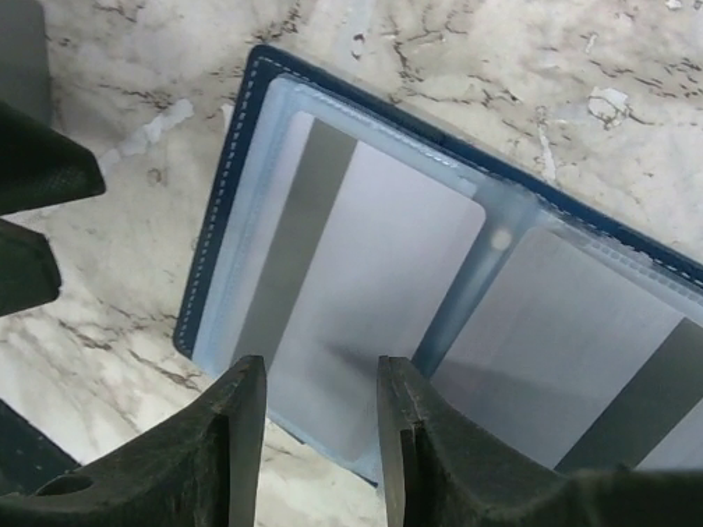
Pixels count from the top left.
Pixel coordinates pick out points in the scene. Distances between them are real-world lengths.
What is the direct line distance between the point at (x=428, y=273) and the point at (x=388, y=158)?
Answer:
0.029 m
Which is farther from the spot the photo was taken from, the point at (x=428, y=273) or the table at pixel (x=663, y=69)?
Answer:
the point at (x=428, y=273)
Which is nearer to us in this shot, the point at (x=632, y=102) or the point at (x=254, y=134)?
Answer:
the point at (x=632, y=102)
